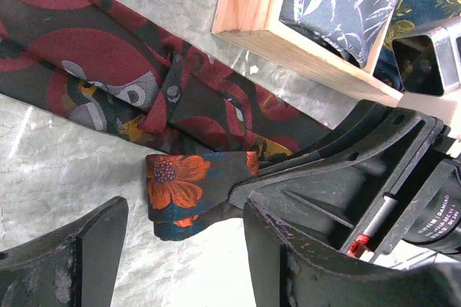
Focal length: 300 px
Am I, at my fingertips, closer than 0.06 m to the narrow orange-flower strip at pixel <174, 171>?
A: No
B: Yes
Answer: B
